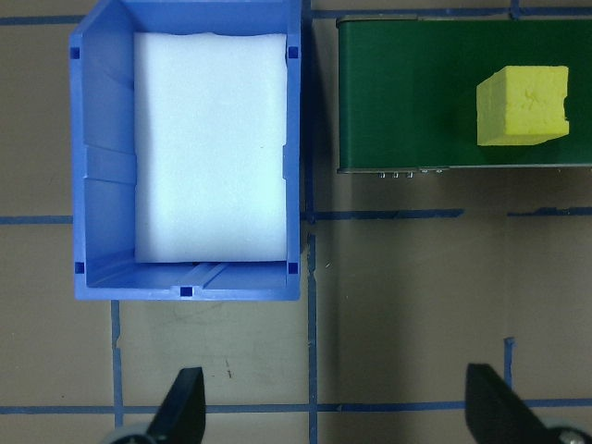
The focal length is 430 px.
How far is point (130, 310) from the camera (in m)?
0.531
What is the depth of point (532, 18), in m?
0.505
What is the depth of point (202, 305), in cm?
52.9
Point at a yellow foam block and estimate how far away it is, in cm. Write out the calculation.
Position in the image: (521, 111)
Edges: (477, 105), (562, 105)
Span in pixels = 562 - 477 = 85 px
Real span ~ 7.8 cm
Depth = focal length * real span / span in pixels = 430 * 7.8 / 85 = 39.5 cm
